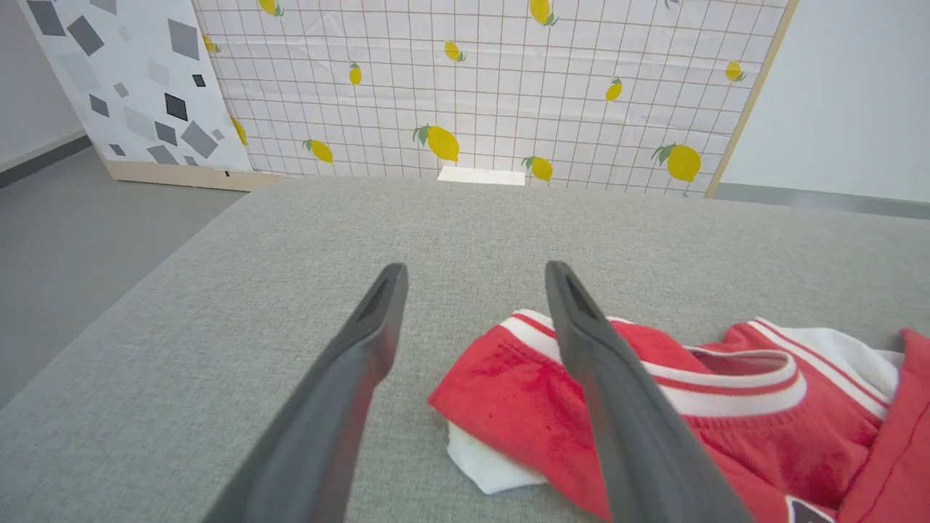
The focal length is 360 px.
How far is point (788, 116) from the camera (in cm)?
90.6
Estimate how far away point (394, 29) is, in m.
0.75
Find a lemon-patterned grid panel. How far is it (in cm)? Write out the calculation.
Position in the image: (472, 88)
Endpoints: (224, 98), (754, 98)
Apparent size = 754 - 224 = 530 px
True size ≈ 125.5 cm
Depth = focal length · true size / apparent size = 360 · 125.5 / 530 = 85.2 cm
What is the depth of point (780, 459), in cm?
13.8
